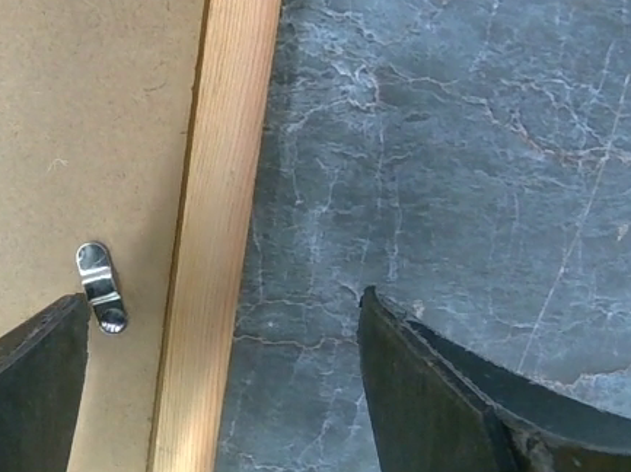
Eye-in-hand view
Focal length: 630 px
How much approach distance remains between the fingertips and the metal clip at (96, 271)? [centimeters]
1.2 cm
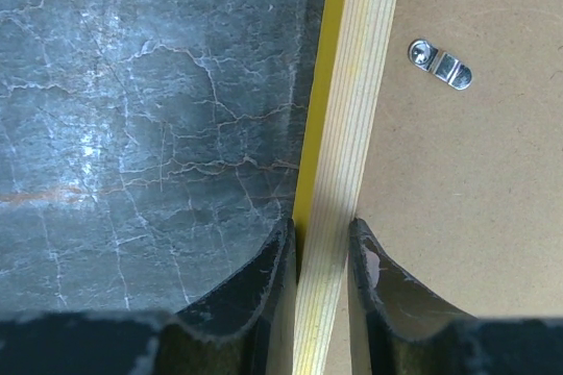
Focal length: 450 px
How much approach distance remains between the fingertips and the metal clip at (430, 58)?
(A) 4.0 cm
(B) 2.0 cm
(A) 4.0 cm
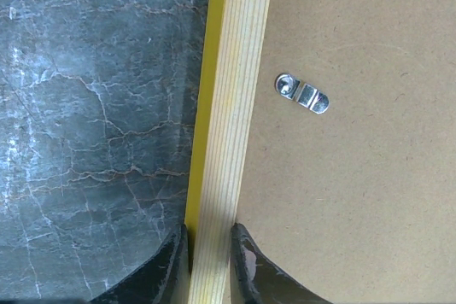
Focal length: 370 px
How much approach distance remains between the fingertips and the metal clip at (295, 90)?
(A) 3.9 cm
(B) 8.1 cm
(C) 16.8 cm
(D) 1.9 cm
(A) 3.9 cm
